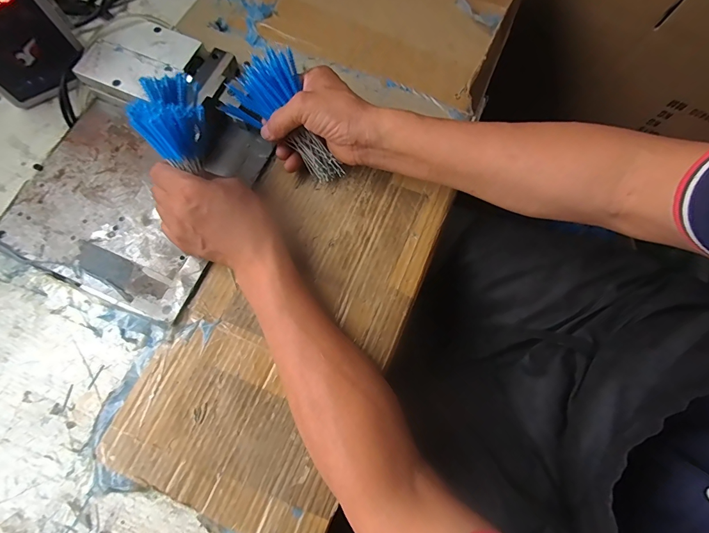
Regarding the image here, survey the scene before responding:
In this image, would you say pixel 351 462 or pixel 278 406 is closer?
pixel 351 462

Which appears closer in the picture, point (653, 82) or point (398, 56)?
point (398, 56)

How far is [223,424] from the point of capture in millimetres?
341

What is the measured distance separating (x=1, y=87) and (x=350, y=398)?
0.522m

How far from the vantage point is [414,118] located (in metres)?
0.330

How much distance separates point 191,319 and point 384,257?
211mm

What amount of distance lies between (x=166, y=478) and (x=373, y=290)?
0.260 m

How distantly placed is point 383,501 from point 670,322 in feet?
1.019

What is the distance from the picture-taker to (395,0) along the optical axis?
1.670ft

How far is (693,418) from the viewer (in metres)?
0.226

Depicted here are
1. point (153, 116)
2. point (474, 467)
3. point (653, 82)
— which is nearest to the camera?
point (153, 116)

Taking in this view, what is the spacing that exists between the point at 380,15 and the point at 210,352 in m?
0.492

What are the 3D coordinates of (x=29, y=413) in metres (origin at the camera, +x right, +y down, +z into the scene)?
(-0.310, 0.140, 0.343)

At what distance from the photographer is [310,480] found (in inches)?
13.04

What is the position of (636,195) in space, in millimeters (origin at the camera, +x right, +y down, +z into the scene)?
(226, -57, 288)

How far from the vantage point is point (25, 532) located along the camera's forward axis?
0.314 metres

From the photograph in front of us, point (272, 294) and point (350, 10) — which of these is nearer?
point (272, 294)

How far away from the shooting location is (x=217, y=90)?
397 millimetres

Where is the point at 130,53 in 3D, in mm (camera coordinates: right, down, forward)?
(-255, -242, 408)

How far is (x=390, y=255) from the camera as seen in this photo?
395mm

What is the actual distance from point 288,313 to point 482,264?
265mm

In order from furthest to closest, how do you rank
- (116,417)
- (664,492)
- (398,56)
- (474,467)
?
(398,56) → (474,467) → (116,417) → (664,492)

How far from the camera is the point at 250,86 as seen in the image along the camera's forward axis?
36.7cm
